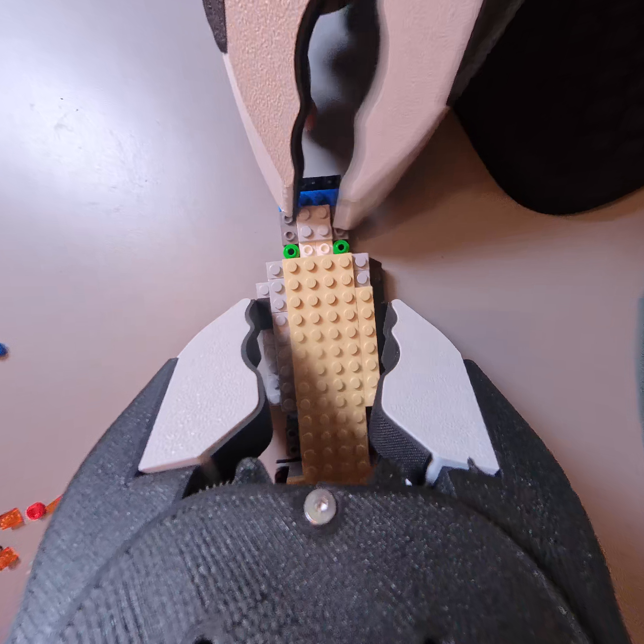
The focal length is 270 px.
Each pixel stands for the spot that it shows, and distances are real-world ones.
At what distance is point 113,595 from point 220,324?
7.8 cm

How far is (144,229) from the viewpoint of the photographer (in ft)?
0.47

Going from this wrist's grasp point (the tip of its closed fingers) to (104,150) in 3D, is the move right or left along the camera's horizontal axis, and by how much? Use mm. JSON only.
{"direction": "left", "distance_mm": 113}

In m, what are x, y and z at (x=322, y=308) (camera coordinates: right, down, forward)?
(0.000, -0.006, 0.127)

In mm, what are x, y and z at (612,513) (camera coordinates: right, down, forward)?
(163, 107, 151)

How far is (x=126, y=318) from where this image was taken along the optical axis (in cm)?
14.4

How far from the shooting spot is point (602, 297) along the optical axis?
5.76 inches

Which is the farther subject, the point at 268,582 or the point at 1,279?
the point at 1,279

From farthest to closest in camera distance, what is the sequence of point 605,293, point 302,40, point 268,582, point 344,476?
1. point 605,293
2. point 344,476
3. point 302,40
4. point 268,582

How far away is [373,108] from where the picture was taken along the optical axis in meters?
0.09

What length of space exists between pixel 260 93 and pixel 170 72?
0.311 ft

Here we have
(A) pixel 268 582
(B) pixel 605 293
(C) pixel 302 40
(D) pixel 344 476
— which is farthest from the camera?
(B) pixel 605 293

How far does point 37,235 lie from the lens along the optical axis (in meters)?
0.14

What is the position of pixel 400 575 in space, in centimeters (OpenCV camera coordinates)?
(1.2, 3.9, 4.2)

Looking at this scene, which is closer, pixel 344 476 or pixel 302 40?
pixel 302 40

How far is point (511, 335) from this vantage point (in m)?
0.15

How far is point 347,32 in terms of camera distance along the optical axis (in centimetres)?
13.9

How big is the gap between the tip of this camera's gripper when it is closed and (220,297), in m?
0.05

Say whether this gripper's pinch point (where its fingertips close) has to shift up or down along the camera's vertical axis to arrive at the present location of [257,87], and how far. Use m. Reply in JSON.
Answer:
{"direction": "up", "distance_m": 0.066}

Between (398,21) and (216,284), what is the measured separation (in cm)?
12.1

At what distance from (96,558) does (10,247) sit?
0.18 m

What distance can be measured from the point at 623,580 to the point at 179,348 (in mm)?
280

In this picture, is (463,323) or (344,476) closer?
(344,476)

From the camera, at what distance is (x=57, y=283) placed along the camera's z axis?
14.3 centimetres

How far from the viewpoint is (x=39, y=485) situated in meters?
0.15

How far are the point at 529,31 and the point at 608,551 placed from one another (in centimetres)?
27.2

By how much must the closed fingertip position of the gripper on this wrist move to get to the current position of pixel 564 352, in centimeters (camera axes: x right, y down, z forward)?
(13.3, 2.6, 0.3)
